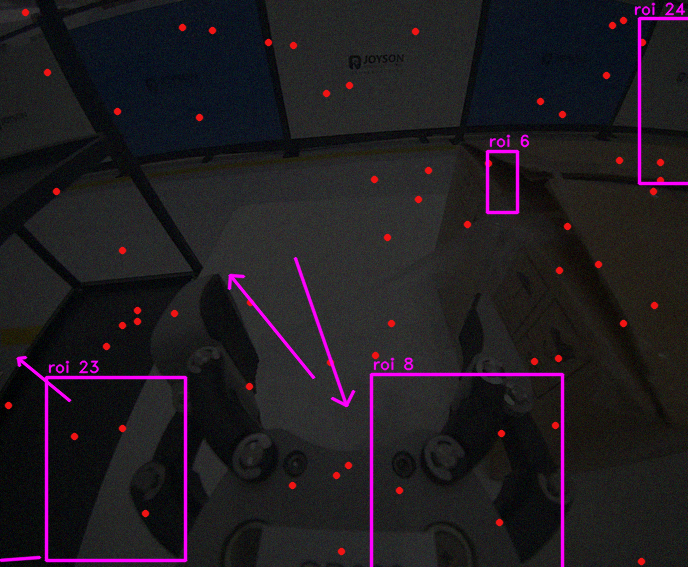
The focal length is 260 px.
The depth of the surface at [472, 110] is 6.8 ft.
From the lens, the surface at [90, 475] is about 1.2 ft away.
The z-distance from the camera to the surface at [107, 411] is 1.4 ft.
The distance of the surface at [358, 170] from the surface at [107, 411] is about 6.4 ft.
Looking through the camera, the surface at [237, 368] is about 0.3 ft away.
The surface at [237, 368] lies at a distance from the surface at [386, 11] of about 7.8 ft.
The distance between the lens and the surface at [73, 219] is 5.4 ft.
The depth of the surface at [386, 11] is 5.2 ft.
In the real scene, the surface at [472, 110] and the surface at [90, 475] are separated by 9.2 ft, point to point.
